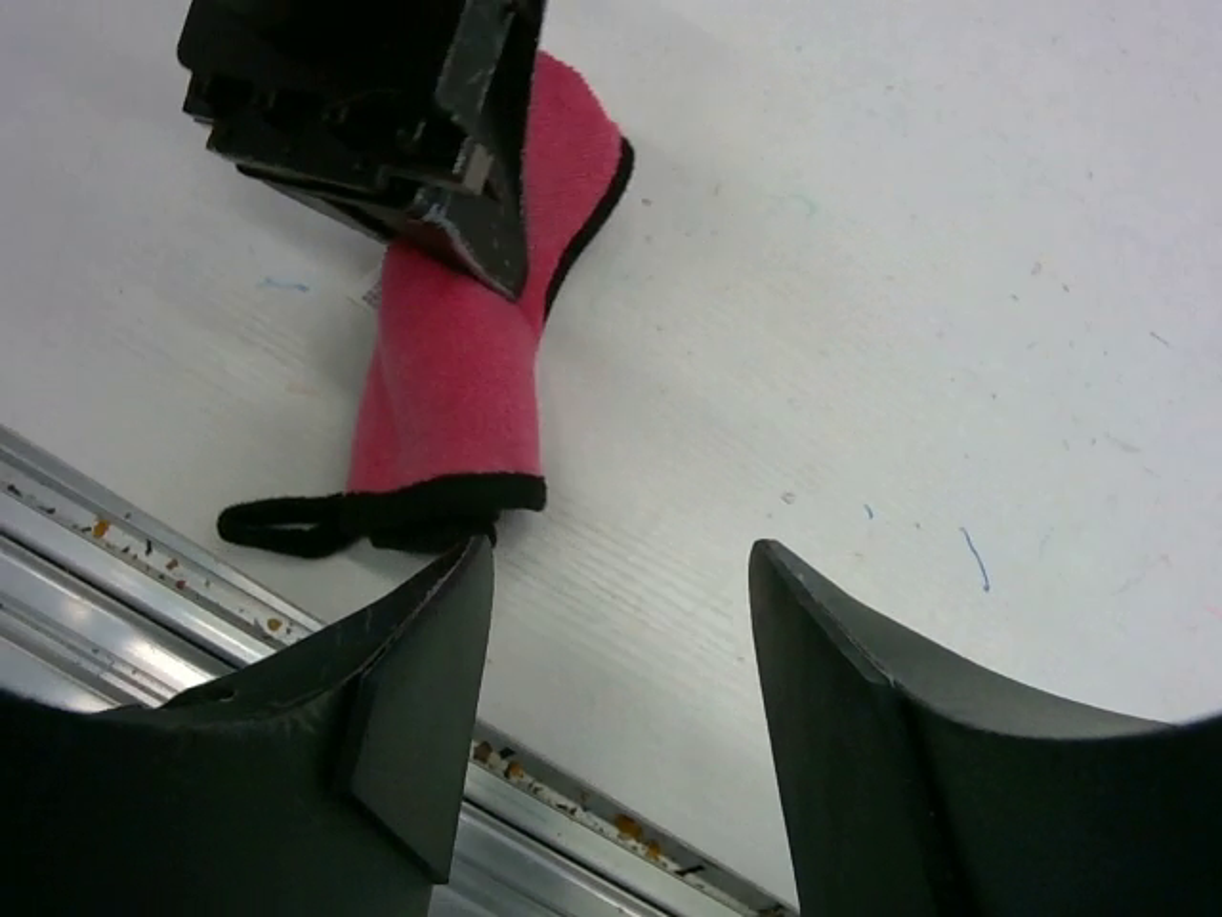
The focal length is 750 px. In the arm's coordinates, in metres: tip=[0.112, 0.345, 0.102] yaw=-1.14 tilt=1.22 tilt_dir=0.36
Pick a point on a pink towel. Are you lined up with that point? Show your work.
Pink towel: pixel (447, 425)
Where the gripper would land if it went straight down: (565, 624)
Gap right in the image ≈ -0.039 m
Gap up in the image ≈ 0.045 m
Image right, in the arm's axes = (cos(yaw), sin(yaw)) = (cos(-1.14), sin(-1.14)) = (0.418, -0.909)
Image up, in the arm's axes = (-sin(yaw), cos(yaw)) = (0.909, 0.418)
Move = gap right × image right + gap up × image up = -0.039 × (0.418, -0.909) + 0.045 × (0.909, 0.418) = (0.025, 0.054) m
Target = tip + move = (0.112, 0.345) + (0.025, 0.054) = (0.137, 0.399) m
Distance to move = √(0.025² + 0.054²) = 0.060 m
Lined up (within 0.02 m)? 0.060 ≥ 0.02, so no
